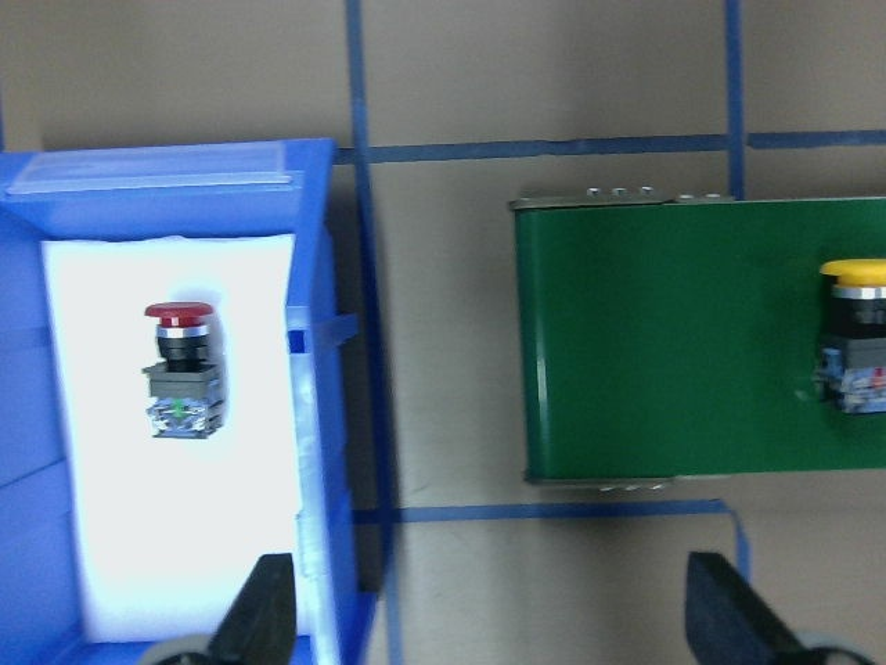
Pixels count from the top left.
Q: Does the end effector need a leftward or rightward shift to align with the yellow-capped button near <850, 270>?
A: right
Q: left/right distance from the fingertips to the red-capped button near <176, 315>
A rough figure will do. Say it as you would aloud.
A: one hundred sixty-six millimetres left
Q: Up or down, and how much, to bring the fingers in line with the red-capped button near <176, 315> in the wrist camera picture? A rough figure will do. Say it as you would aloud.
A: forty-six millimetres up
Q: Along the line the hand is pointing, how far ahead of the fingertips does the red-capped button near <176, 315> lie? A rough figure will do. Say it as you would aloud.
A: two hundred seven millimetres
